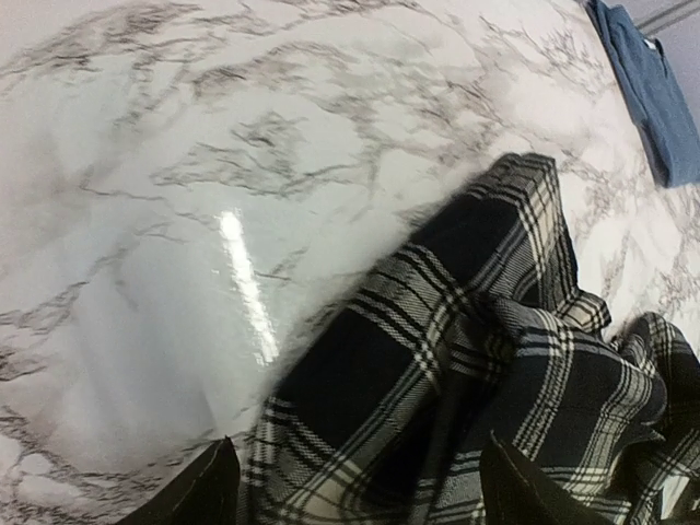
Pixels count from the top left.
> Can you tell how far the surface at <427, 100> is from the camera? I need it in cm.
19.5 cm.
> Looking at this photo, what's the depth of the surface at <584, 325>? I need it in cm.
19.0 cm.
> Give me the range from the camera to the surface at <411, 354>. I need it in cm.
13.4 cm.
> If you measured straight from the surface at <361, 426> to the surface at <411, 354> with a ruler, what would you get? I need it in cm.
3.2 cm.
